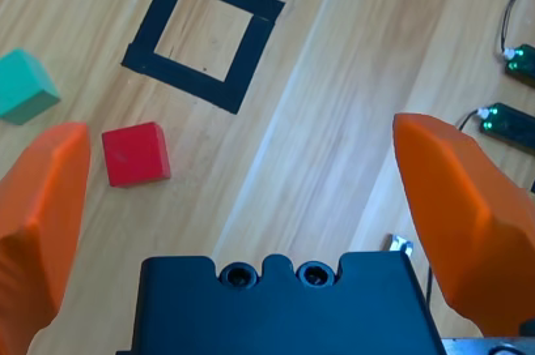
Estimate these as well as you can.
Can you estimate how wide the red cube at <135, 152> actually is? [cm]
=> 4.5 cm
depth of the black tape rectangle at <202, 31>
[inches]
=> 16.6 in
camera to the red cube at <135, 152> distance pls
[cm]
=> 36.8 cm
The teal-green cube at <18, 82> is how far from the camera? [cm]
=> 38.1 cm
